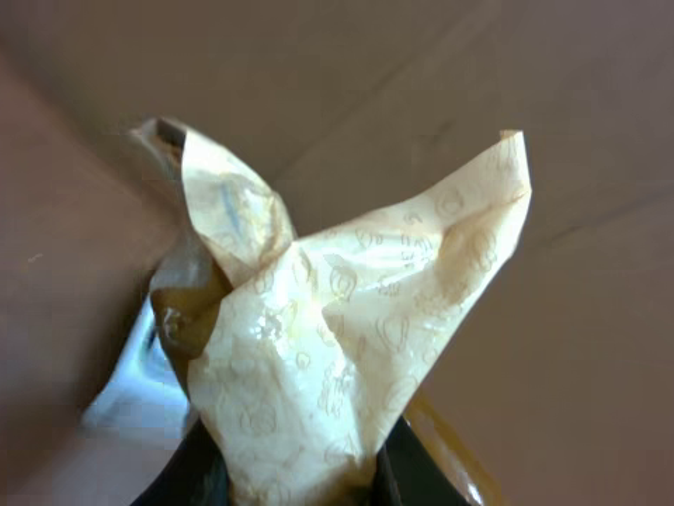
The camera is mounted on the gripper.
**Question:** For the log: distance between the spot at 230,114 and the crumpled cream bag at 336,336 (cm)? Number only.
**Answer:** 30.2

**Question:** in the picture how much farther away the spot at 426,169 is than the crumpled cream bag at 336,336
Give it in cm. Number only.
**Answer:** 22.5

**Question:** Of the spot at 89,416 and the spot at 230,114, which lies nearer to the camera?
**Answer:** spot at 89,416

